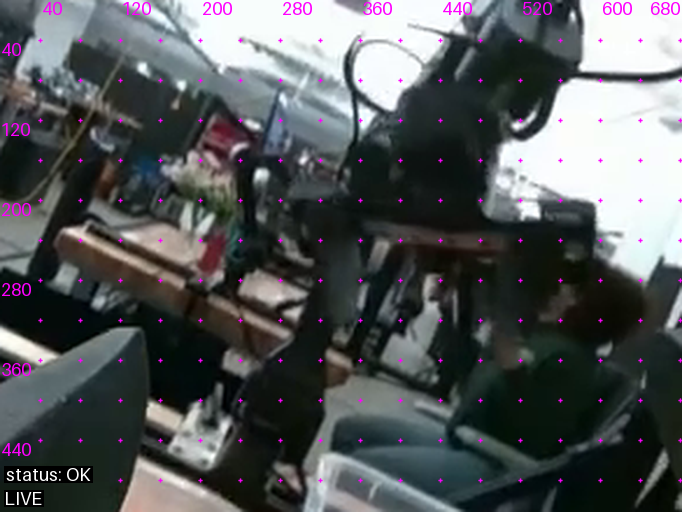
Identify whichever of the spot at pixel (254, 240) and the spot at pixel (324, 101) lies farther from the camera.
the spot at pixel (324, 101)

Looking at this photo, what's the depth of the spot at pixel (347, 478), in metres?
~0.60 meters

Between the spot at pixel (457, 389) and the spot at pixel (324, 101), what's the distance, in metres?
~3.79 meters

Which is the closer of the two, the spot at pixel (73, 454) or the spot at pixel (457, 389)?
the spot at pixel (73, 454)

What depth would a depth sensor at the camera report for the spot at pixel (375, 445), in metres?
~2.33 meters

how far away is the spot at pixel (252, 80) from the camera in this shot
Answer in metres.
~5.70 meters

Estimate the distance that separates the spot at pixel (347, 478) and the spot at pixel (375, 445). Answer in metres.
~1.77 meters

